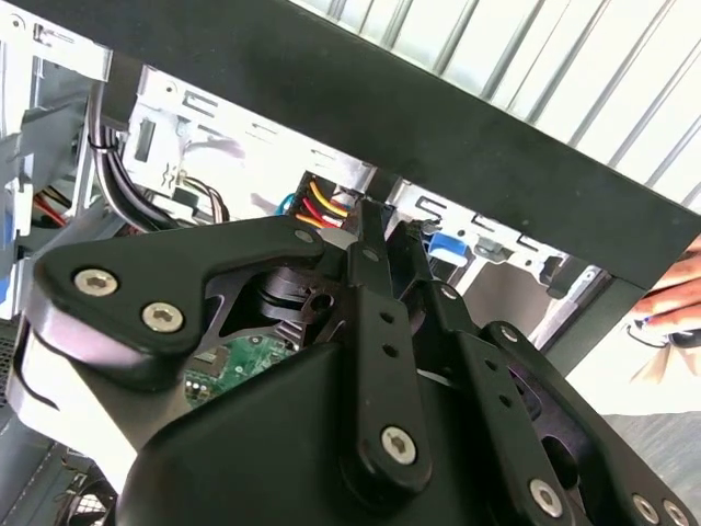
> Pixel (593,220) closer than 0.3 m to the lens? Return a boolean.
True
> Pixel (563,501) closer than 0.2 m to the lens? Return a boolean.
True
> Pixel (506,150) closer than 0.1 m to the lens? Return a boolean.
False
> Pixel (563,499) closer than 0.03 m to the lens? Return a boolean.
False
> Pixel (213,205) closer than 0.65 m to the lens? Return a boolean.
True
